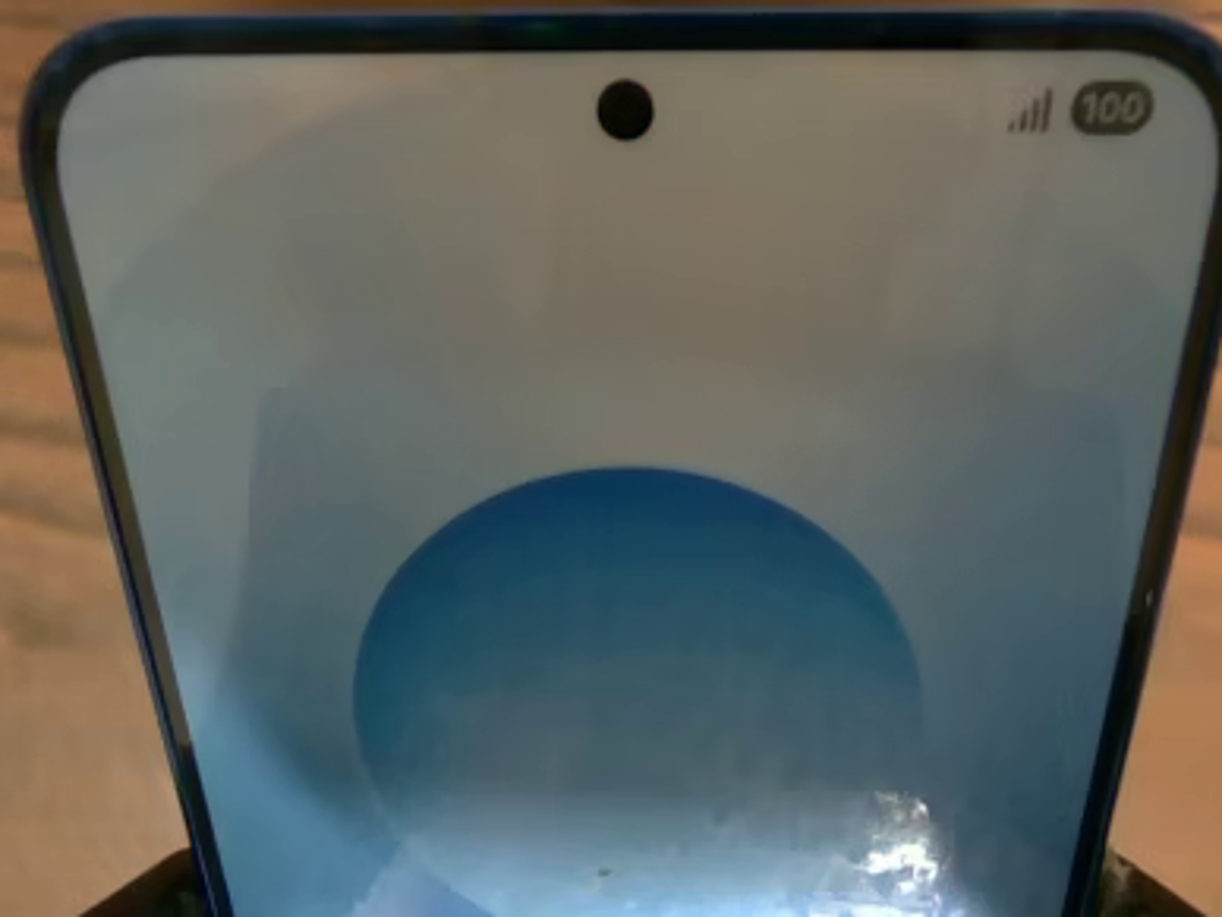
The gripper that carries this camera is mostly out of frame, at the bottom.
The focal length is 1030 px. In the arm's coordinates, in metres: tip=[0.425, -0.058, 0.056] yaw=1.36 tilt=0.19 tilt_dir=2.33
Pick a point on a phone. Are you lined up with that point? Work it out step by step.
Phone: pixel (640, 341)
Where the gripper would land: (650, 914)
Offset right in the picture: about -0.002 m
Offset up in the picture: about 0.054 m
Picture right, in the arm's axes = (cos(yaw), sin(yaw)) = (cos(1.36), sin(1.36)) = (0.209, 0.978)
Picture up, in the arm's axes = (-sin(yaw), cos(yaw)) = (-0.978, 0.209)
Move = offset right * picture right + offset up * picture up = -0.002 * (0.209, 0.978) + 0.054 * (-0.978, 0.209) = (-0.053, 0.009) m
Goal = tip + move = (0.425, -0.058) + (-0.053, 0.009) = (0.372, -0.049) m
Length of the move = sqrt((-0.053)^2 + 0.009^2) = 0.054 m
Lined up (within 0.02 m)? 0.054 >= 0.02, so no
